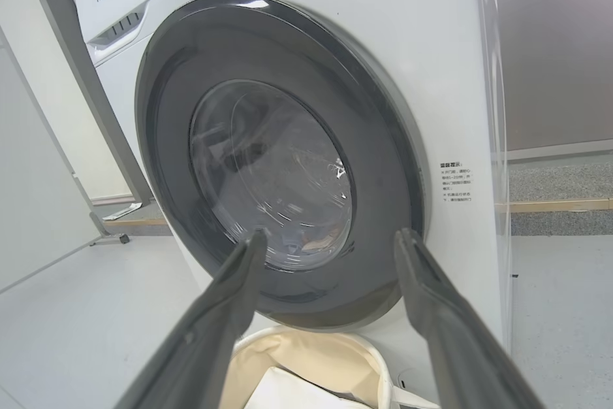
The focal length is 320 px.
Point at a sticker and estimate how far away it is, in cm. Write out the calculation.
Location: (455, 174)
Edge pixels: (455, 162), (455, 201)
Size in the image = 201 - 162 = 39 px
Actual size ≈ 4.5 cm
Distance from the camera = focal length × actual size / size in the image = 320 × 4.5 / 39 = 36.9 cm
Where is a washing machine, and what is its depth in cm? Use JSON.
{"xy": [299, 71], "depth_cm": 35.0}
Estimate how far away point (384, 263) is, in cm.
39.8
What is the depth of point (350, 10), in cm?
32.9
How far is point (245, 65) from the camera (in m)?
0.388
